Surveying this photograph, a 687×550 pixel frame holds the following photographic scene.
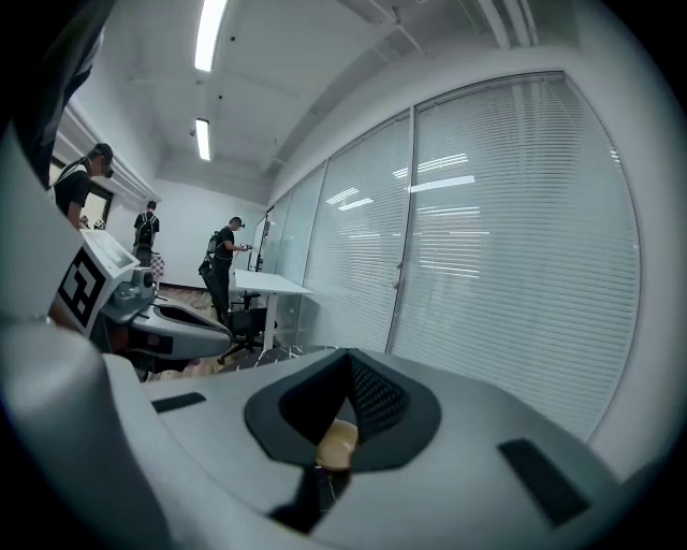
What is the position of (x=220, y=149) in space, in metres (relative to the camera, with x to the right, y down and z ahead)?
(-3.004, -2.837, 2.731)

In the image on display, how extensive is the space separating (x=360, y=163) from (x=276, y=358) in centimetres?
147.9

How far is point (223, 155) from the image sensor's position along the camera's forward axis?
2949 mm

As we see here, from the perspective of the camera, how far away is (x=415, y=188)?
0.809m

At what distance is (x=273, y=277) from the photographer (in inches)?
72.58

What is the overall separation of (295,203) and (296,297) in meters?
1.401

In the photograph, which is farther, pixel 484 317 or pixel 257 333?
pixel 257 333

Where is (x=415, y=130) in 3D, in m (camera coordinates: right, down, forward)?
(0.461, -0.924, 0.833)

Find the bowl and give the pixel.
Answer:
[337, 443]

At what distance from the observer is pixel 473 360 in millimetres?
478

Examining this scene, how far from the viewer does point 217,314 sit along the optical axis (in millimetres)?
1243

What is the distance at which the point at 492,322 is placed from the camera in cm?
45.9

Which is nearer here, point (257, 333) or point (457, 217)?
point (457, 217)

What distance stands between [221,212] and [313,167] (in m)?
3.052

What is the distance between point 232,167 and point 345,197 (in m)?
4.229

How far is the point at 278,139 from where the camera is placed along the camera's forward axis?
2.671 meters

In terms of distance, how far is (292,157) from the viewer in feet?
10.075

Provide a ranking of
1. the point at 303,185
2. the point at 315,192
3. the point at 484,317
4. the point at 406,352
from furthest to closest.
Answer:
1. the point at 303,185
2. the point at 315,192
3. the point at 406,352
4. the point at 484,317
